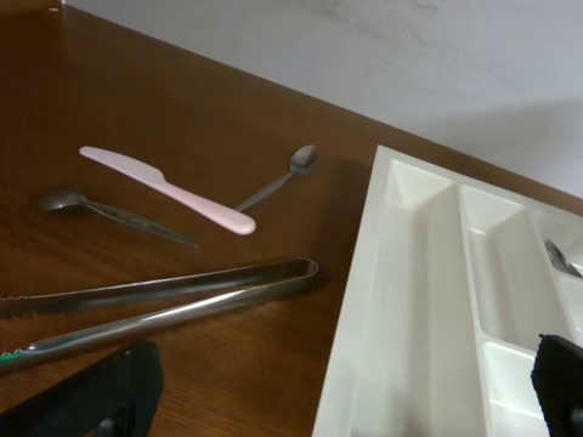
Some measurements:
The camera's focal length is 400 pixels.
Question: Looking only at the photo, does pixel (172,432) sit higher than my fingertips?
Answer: No.

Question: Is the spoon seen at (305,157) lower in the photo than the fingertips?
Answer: No.

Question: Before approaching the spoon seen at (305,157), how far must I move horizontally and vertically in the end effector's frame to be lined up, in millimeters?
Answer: Shift 54 millimeters to the left and 66 millimeters down.

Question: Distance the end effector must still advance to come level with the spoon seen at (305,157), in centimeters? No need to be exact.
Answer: 38 centimeters in the pointing direction.

